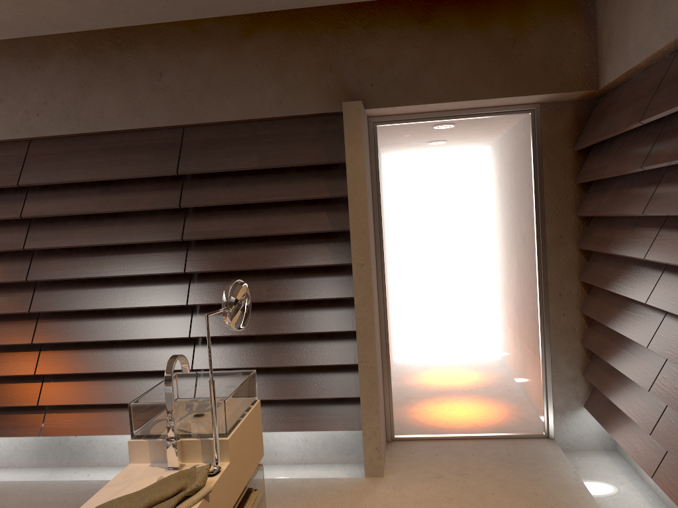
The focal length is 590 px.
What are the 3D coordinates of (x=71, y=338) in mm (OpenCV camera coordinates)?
(-1590, 506, 3495)

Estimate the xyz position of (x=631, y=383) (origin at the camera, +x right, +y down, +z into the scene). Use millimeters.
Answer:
(1430, 633, 2872)

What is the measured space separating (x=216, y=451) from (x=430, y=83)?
2.26m

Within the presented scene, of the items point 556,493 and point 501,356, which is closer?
point 556,493

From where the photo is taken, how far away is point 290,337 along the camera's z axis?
135 inches

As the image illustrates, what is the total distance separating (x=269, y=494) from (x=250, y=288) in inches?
43.7

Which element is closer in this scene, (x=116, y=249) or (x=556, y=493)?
(x=556, y=493)

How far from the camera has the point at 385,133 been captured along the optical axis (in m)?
3.56

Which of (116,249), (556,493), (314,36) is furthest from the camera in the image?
(116,249)

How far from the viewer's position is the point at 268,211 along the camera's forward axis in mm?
3381

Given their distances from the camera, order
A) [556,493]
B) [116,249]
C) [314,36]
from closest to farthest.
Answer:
[556,493] → [314,36] → [116,249]

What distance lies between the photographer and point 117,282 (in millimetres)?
3520

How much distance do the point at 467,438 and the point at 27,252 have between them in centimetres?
293

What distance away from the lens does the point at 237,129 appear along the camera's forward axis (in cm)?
344

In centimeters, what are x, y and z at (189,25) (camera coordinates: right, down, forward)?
(-86, -131, 337)

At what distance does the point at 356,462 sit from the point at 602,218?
2.00 metres

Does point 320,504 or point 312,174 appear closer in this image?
point 320,504

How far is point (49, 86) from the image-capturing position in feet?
11.5

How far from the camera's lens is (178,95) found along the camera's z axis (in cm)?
341

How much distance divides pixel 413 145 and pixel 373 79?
0.49 meters

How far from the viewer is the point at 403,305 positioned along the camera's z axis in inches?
142

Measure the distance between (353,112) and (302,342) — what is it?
133cm

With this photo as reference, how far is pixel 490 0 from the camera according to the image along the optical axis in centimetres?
318
